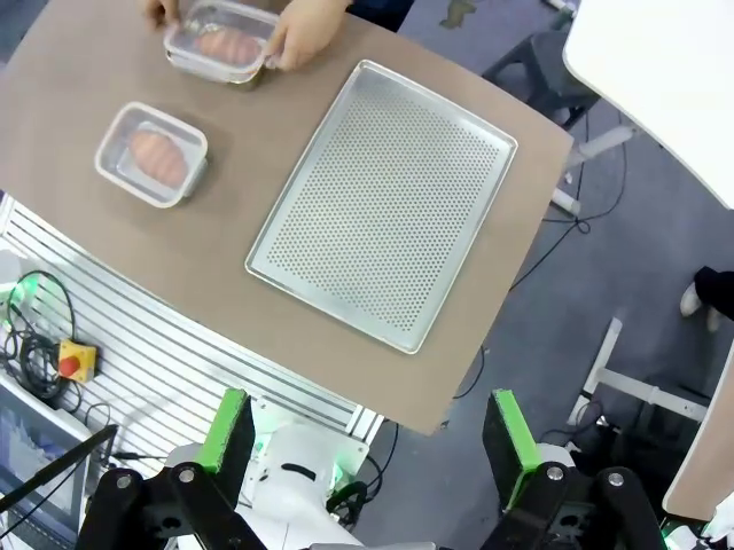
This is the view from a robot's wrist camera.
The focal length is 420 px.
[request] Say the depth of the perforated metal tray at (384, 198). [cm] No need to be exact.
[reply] 65
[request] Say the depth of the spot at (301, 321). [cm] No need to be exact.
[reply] 65
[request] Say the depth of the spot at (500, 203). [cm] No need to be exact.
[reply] 66
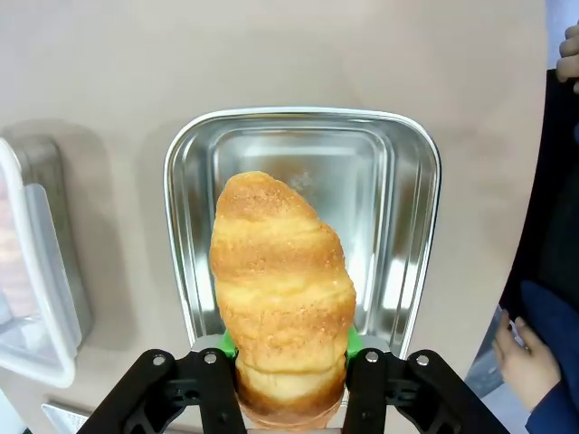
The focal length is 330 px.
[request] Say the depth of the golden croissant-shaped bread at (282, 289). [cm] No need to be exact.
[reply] 10
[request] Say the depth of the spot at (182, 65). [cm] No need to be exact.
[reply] 17
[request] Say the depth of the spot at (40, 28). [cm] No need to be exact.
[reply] 15
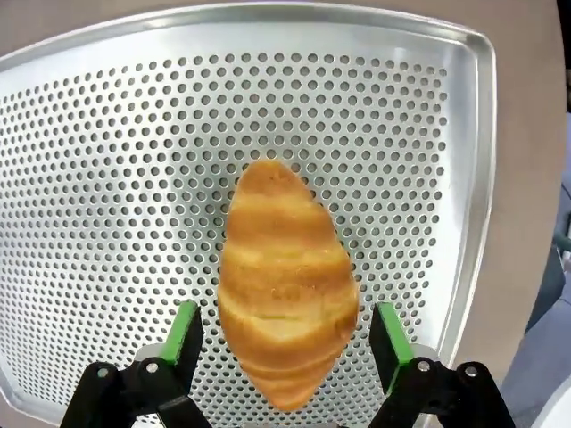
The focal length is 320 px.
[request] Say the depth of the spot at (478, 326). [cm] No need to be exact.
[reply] 20
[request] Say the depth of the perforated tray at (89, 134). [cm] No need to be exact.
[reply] 15
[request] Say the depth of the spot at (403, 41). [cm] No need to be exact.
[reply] 14
